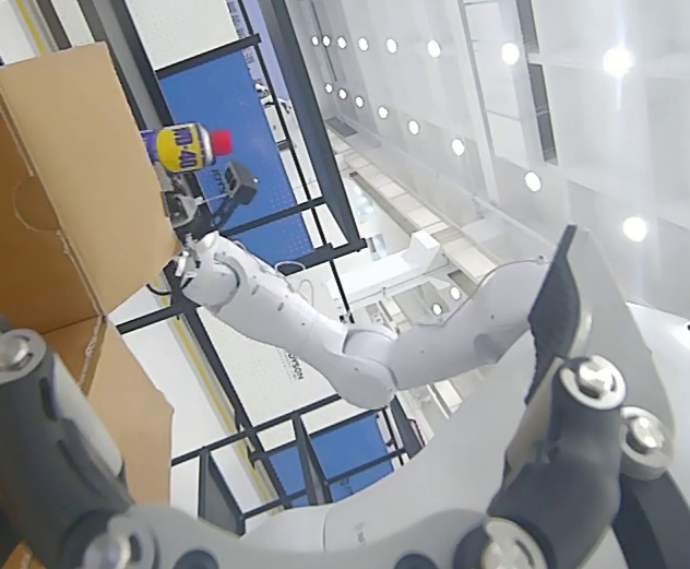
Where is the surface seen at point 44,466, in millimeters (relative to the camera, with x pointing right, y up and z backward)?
(-43, -26, -74)

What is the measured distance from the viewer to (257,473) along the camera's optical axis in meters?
3.792

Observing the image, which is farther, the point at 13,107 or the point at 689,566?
the point at 13,107

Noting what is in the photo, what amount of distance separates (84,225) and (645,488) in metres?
0.451

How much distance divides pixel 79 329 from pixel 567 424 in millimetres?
439

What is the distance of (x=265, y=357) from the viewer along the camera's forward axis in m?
3.678

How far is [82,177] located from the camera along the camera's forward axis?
43.4cm

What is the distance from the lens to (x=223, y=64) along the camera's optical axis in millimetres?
2814

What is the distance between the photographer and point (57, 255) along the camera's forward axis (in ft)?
1.374

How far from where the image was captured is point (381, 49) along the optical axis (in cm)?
742.9

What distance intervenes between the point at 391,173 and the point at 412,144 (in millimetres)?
528

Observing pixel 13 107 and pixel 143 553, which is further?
pixel 13 107

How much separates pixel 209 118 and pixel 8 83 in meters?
2.748

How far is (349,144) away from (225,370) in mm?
5032

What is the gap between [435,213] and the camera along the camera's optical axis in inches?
302.36

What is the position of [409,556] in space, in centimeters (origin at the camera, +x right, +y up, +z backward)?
(0.8, -3.2, -6.7)

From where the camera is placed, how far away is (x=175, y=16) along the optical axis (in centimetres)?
267.0

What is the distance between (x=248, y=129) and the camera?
3022 millimetres

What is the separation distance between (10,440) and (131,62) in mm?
1214

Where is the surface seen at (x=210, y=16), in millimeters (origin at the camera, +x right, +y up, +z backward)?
(-752, 1490, -2710)
